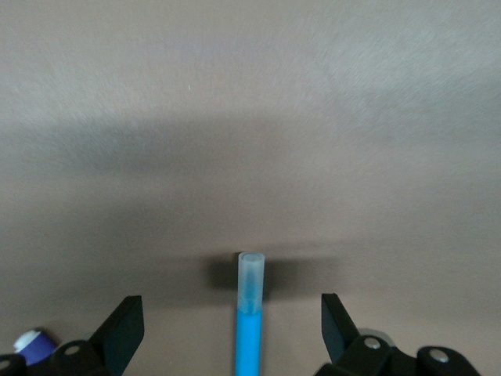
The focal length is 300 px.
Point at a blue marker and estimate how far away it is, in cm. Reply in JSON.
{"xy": [251, 262], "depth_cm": 18.2}
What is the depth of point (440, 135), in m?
0.164
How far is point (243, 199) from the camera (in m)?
0.178
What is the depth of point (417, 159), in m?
0.168
